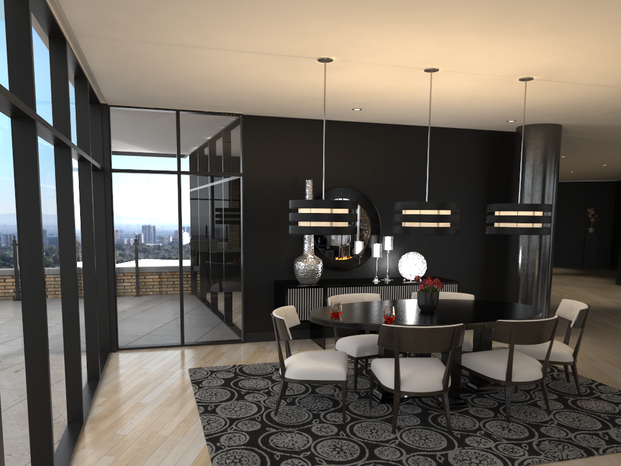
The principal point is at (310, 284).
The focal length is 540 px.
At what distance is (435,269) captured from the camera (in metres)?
7.25

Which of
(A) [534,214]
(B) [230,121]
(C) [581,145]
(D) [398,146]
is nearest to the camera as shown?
(A) [534,214]

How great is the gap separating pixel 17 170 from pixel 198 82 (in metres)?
2.64

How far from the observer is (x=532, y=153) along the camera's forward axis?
22.2ft

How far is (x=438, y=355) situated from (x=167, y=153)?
3.83 meters

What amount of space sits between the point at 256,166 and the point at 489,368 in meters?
3.67

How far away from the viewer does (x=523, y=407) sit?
4.39 metres

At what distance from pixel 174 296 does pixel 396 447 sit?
3.60 meters

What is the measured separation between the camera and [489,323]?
4.07 meters

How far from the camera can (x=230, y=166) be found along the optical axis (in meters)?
6.31

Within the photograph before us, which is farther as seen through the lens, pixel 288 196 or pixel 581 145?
pixel 581 145

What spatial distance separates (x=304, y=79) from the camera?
4650 millimetres

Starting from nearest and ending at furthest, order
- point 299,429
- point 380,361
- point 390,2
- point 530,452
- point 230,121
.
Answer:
1. point 390,2
2. point 530,452
3. point 299,429
4. point 380,361
5. point 230,121

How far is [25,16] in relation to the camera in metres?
2.58

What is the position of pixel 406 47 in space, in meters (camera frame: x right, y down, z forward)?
(0.67, -1.66, 3.76)

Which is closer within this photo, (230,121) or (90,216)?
(90,216)

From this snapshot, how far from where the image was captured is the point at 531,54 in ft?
12.8

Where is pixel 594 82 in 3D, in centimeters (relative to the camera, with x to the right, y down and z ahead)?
(247, -176, 466)

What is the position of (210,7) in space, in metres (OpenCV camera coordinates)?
(-0.58, -1.59, 3.07)

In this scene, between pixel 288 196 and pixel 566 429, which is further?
pixel 288 196

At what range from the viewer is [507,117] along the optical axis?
6320 mm

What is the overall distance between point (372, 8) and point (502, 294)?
17.7 feet

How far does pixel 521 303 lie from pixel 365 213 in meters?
2.37
